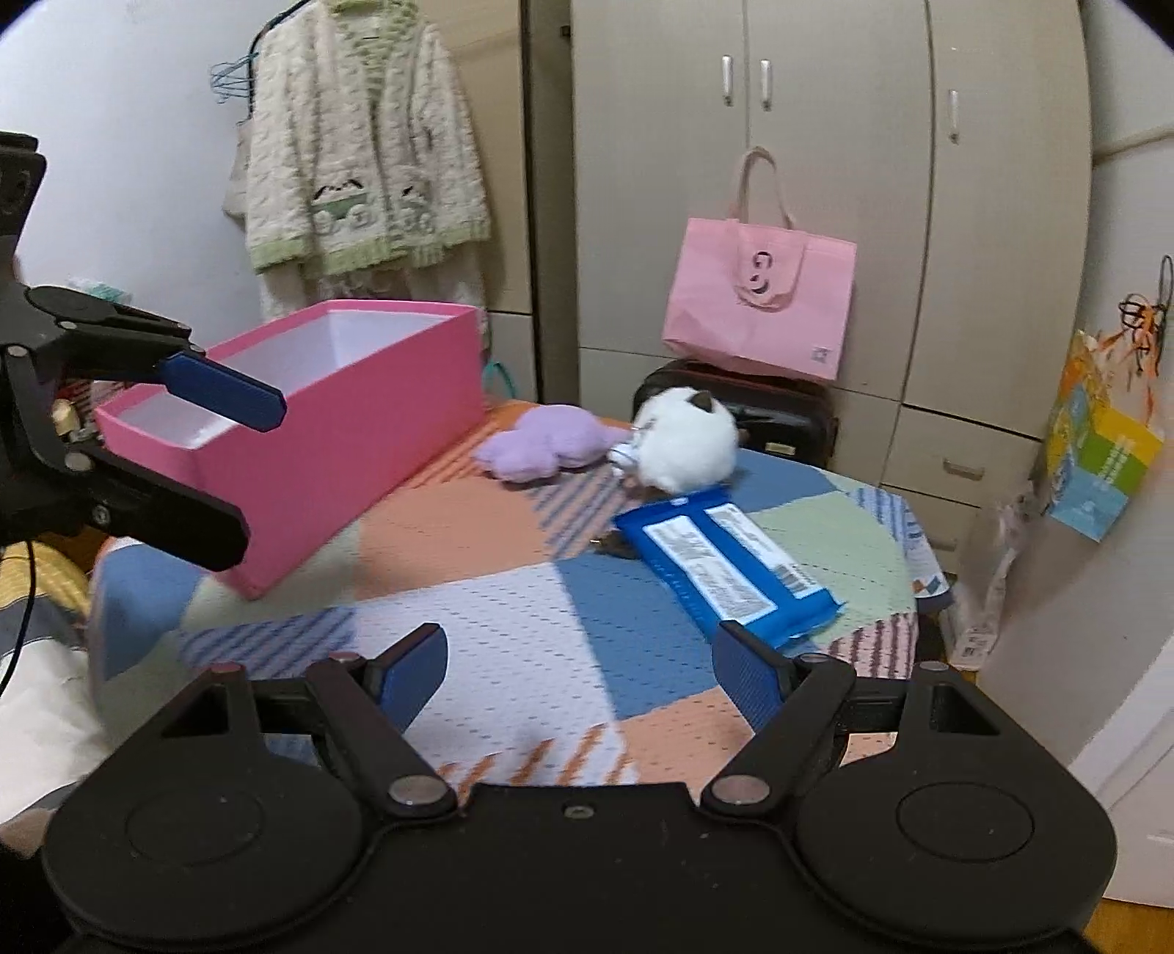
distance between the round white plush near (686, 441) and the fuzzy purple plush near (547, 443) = 0.107 m
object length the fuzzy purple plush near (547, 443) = 0.102 m
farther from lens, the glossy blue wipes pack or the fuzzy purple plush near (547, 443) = the fuzzy purple plush
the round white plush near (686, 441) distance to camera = 0.355 m
